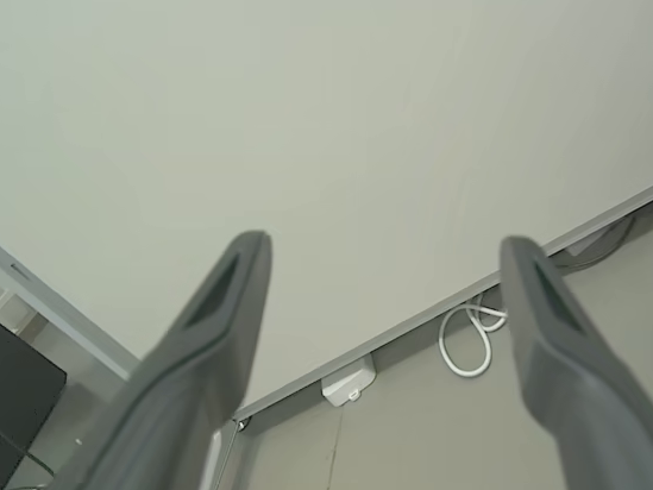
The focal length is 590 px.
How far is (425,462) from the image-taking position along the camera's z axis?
78.8 centimetres

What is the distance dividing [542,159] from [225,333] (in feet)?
2.34

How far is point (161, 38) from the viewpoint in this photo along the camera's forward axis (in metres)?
0.71

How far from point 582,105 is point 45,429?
2027 millimetres

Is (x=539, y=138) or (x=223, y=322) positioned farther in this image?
(x=539, y=138)

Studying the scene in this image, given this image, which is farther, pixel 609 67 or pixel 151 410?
pixel 609 67

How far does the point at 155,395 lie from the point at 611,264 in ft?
2.76

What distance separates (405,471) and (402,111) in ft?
1.59

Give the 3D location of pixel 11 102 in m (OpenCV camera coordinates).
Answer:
(-0.403, -0.183, 0.782)

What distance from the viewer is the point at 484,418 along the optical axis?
76.8cm

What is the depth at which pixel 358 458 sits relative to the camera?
34.85 inches

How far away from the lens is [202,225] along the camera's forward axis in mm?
853

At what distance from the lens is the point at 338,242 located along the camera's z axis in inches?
33.00

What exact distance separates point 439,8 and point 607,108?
0.24 meters

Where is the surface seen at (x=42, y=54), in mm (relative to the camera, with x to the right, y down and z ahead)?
(-346, -234, 739)

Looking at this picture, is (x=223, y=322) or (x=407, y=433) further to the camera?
(x=407, y=433)

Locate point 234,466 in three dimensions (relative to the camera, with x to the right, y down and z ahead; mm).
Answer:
(-166, 406, 1106)

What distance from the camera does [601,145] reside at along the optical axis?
70.5 centimetres

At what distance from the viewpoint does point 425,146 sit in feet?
2.42

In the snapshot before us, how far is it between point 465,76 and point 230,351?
0.66m

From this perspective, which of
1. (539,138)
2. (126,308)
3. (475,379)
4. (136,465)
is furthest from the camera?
(126,308)

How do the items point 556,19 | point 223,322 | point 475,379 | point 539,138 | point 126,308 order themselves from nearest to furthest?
point 223,322 < point 556,19 < point 539,138 < point 475,379 < point 126,308

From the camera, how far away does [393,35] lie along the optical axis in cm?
66.6
